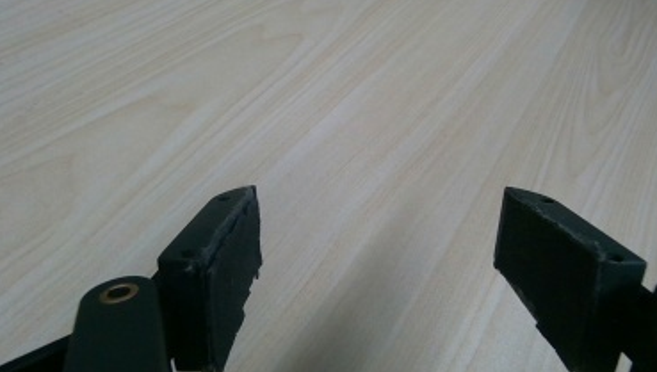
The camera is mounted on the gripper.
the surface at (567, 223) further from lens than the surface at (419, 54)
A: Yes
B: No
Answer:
B
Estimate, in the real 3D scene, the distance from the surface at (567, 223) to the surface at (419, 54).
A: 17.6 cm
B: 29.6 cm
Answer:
A
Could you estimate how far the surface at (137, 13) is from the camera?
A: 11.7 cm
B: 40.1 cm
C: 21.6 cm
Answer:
C
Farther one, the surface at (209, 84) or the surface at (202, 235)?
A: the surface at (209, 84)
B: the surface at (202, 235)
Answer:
A
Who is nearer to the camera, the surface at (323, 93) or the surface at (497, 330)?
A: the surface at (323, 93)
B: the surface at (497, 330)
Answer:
B
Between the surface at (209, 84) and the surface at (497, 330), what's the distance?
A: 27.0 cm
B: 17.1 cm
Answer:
B
